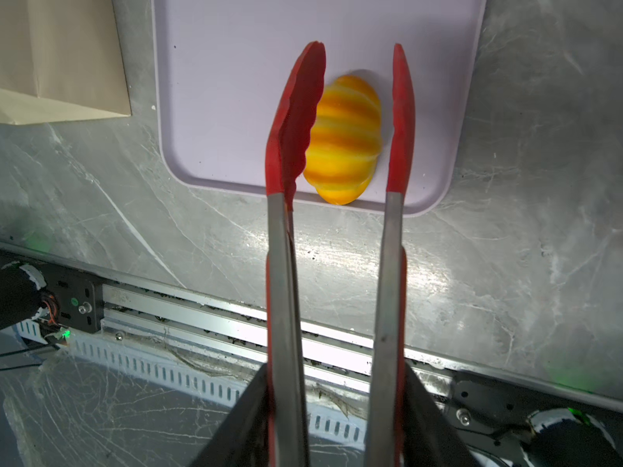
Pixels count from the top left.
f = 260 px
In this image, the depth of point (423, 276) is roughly 23.4cm.
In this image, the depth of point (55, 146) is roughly 31.5cm.
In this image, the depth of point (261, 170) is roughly 25.0cm.
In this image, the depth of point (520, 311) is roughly 21.7cm.
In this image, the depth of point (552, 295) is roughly 20.7cm.
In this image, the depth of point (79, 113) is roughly 26.4cm.
